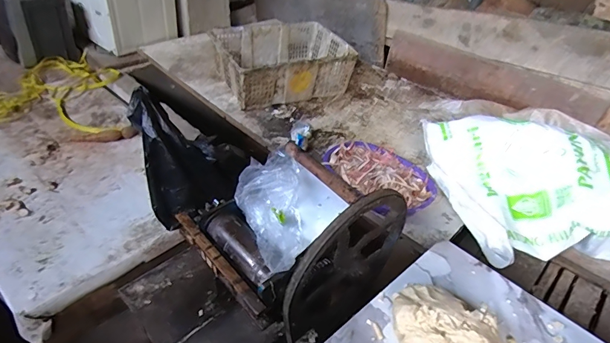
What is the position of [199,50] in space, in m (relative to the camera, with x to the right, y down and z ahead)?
(-0.459, -0.525, 1.695)

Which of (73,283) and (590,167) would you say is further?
(590,167)

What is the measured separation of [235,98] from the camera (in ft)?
4.50

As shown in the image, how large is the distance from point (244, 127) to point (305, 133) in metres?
0.22

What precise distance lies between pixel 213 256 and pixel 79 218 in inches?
20.86

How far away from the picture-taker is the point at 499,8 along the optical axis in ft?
7.77

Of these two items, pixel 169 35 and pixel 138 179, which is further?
pixel 169 35

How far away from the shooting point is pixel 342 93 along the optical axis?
1.49m

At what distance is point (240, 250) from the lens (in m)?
0.60

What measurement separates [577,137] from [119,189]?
118.6 cm

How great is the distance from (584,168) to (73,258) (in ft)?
3.87

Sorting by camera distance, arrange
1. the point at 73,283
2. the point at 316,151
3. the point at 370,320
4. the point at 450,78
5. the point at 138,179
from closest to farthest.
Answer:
1. the point at 370,320
2. the point at 73,283
3. the point at 138,179
4. the point at 316,151
5. the point at 450,78

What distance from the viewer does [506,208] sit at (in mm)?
957

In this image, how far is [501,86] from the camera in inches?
57.27

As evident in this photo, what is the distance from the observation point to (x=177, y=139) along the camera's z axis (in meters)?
0.90

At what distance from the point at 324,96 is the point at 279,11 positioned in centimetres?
82.4

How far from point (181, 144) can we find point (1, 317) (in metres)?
0.70

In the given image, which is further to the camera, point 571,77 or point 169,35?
point 169,35

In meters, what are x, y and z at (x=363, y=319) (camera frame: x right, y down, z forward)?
(0.080, 0.202, 0.534)

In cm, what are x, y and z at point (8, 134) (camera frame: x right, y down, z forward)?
(-88.2, -10.9, 116.4)

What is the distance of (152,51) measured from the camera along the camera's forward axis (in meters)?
1.57

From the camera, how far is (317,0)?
178.9 centimetres

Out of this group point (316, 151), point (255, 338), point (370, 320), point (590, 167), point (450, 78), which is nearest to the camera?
point (370, 320)
